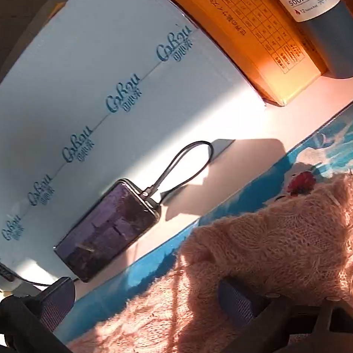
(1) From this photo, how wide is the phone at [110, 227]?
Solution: 7.0 cm
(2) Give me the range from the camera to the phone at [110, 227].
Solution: 37.9 cm
